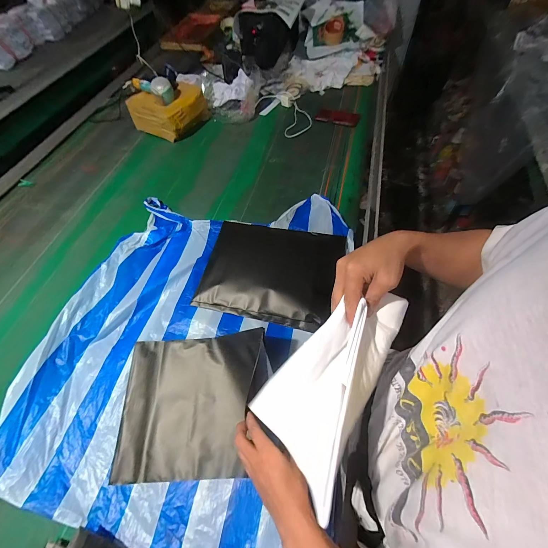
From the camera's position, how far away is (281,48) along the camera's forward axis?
106.0 centimetres

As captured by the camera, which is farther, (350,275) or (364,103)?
(364,103)

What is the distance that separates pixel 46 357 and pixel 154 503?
36.6 centimetres

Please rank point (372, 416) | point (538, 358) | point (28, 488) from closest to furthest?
point (538, 358) → point (372, 416) → point (28, 488)

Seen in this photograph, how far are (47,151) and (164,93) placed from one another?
1.725 ft

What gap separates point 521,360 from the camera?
0.204 metres

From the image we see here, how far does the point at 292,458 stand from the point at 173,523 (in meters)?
0.258

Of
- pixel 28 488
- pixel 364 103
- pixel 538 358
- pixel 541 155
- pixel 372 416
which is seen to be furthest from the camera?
pixel 364 103

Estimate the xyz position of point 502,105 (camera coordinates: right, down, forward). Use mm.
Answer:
(926, -685, 1066)

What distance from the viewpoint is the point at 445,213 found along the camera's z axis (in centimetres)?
173.1

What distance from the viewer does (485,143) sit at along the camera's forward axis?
1.227 meters

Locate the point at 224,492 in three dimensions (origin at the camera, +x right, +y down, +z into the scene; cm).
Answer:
(-8.7, 38.4, 46.1)

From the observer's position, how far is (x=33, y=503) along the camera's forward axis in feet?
1.470

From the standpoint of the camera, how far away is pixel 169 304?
25.71 inches

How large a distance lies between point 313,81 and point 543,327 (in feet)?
4.072

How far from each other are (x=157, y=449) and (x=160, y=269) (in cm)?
39.7

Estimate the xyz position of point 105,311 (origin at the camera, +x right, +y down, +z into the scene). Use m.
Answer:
(-0.397, 0.088, 0.616)

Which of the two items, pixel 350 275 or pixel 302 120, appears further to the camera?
pixel 302 120

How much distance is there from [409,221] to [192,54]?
1673 millimetres

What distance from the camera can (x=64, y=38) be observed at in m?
1.592

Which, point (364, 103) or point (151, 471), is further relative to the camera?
point (364, 103)

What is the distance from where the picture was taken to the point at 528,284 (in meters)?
0.224

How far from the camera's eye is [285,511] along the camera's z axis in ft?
1.151
